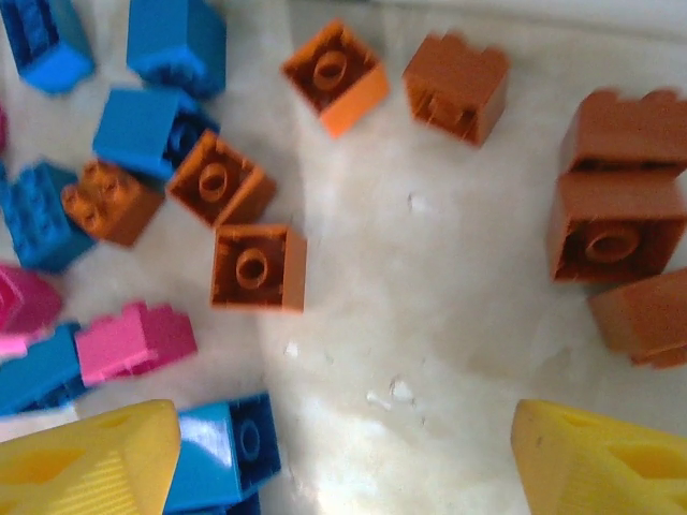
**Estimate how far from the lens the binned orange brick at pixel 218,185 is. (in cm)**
17.8 cm, roughly.

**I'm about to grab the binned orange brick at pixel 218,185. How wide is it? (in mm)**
38 mm wide.

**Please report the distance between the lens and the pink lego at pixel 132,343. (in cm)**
15.8 cm from the camera.

